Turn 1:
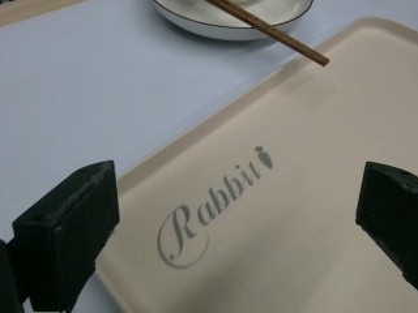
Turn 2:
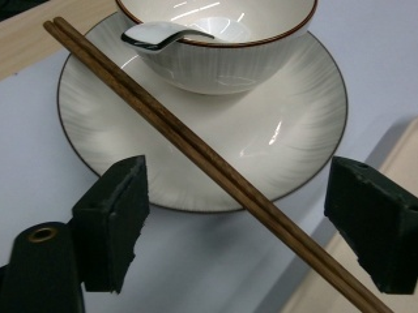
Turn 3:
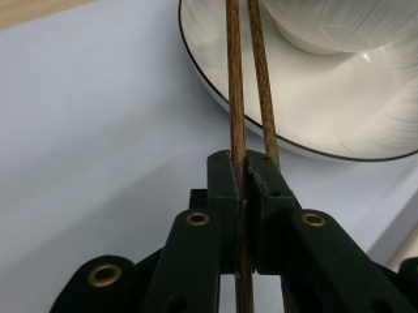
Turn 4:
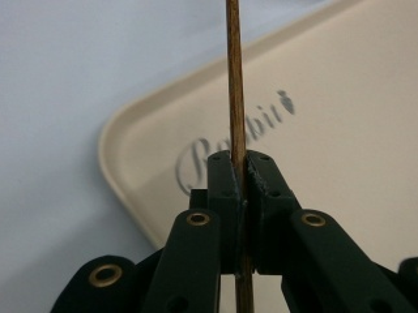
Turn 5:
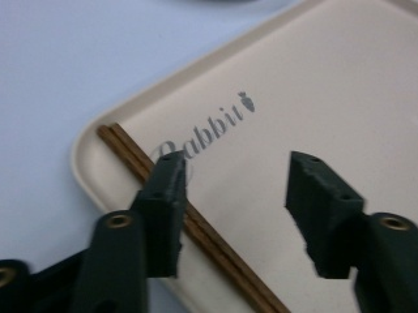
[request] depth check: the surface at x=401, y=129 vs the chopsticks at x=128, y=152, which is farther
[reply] The surface at x=401, y=129.
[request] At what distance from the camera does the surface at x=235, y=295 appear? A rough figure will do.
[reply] 15 cm.
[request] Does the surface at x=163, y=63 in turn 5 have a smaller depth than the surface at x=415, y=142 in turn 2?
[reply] No.
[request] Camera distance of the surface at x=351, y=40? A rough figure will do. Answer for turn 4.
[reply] 25 cm.
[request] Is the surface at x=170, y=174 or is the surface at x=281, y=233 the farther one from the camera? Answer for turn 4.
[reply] The surface at x=170, y=174.
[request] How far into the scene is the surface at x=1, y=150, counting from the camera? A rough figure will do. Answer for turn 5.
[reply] 18 cm.
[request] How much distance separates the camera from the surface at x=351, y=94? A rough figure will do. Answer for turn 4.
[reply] 22 cm.
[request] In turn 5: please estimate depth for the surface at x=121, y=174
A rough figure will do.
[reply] 18 cm.
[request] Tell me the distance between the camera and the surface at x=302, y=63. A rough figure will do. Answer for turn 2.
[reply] 21 cm.
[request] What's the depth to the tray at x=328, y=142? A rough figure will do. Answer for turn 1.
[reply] 22 cm.
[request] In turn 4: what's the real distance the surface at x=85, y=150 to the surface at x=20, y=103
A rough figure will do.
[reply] 5 cm.
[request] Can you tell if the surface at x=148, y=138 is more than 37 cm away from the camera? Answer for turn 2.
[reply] No.
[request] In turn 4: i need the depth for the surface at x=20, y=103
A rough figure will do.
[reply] 17 cm.
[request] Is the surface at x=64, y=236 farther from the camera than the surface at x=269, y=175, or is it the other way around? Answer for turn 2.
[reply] The surface at x=269, y=175.
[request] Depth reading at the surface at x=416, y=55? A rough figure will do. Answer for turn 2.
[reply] 25 cm.
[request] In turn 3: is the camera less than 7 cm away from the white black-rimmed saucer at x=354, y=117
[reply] No.
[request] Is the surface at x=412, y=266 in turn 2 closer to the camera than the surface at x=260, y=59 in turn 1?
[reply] Yes.
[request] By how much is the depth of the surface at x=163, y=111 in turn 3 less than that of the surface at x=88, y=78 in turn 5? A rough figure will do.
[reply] 5 cm.
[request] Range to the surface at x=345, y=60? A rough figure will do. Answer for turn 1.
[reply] 29 cm.
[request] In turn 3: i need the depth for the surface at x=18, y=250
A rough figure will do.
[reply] 13 cm.
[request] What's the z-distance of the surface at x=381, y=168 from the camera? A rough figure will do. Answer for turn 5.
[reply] 20 cm.
